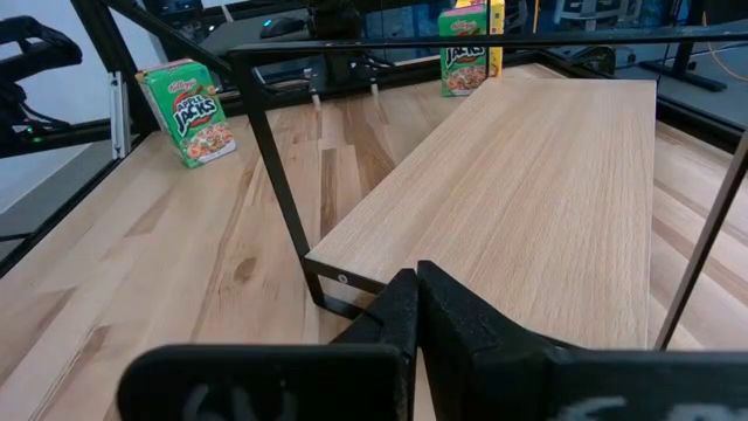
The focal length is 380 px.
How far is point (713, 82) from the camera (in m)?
2.675
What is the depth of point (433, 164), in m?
0.345
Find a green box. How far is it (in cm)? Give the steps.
Pixel: (178, 87)
Edge pixels: (159, 124), (217, 96)
Size in pixels = √((217 − 159)² + (124 − 96)²) = 64 px
Actual size ≈ 8.3 cm
Distance from the camera = focal length × actual size / size in pixels = 380 × 8.3 / 64 = 49.3 cm
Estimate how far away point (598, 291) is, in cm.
20.1
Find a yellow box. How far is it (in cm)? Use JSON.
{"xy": [497, 18], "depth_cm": 51.3}
